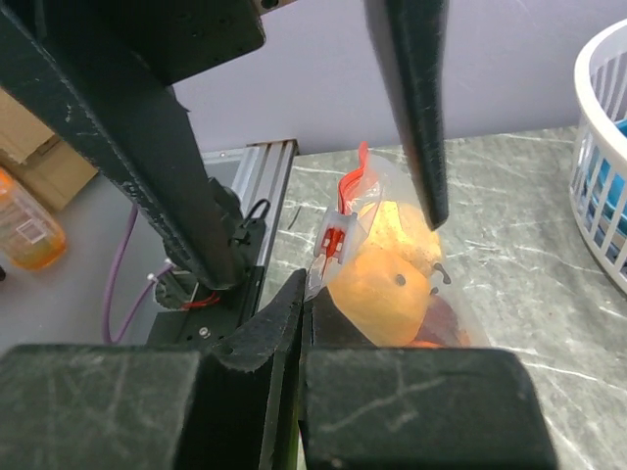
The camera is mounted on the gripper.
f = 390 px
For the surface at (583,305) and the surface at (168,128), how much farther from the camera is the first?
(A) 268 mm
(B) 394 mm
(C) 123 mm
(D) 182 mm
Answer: (A)
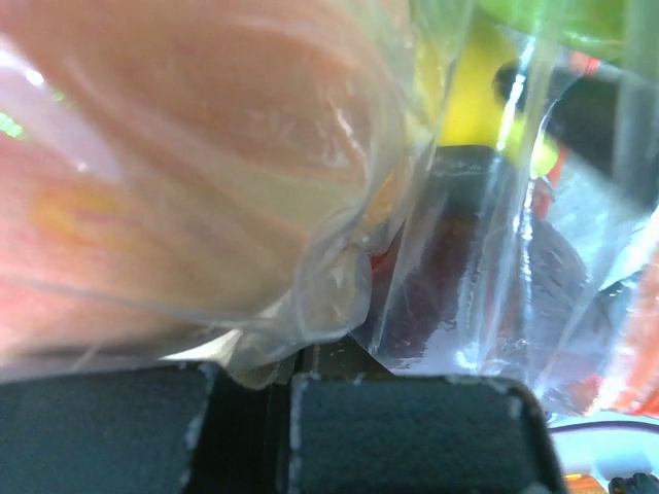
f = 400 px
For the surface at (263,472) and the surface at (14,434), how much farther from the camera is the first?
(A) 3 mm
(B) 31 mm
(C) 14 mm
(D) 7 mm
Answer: (B)
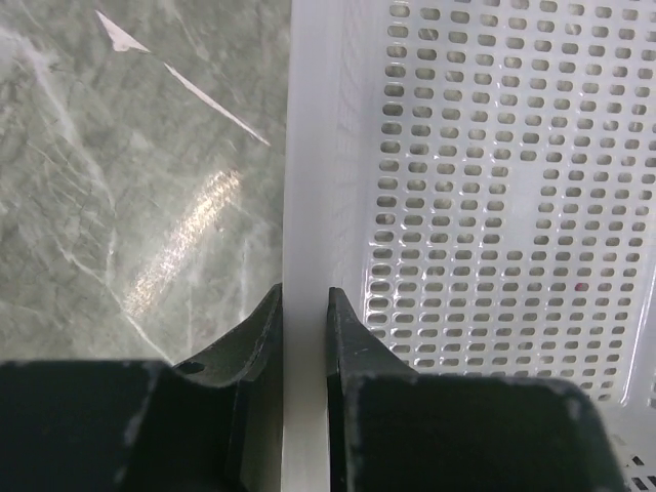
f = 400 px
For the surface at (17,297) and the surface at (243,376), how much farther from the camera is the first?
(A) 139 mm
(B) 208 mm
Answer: (A)
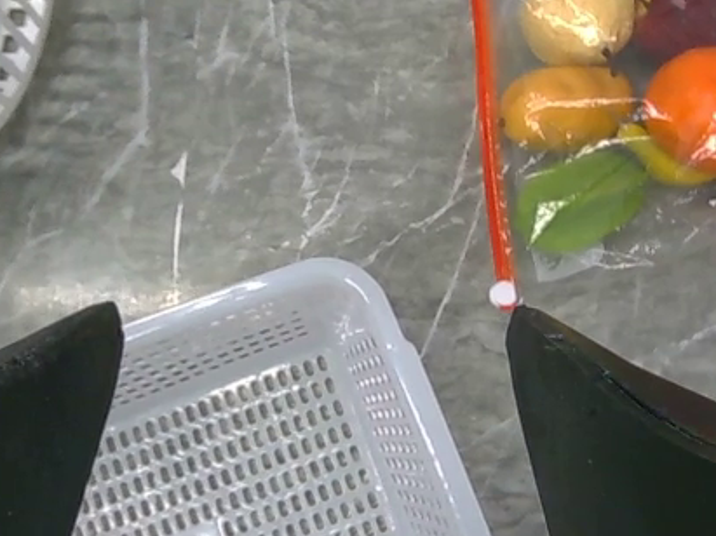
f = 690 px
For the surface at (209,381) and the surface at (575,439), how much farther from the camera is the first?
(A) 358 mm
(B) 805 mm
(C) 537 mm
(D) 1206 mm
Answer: (A)
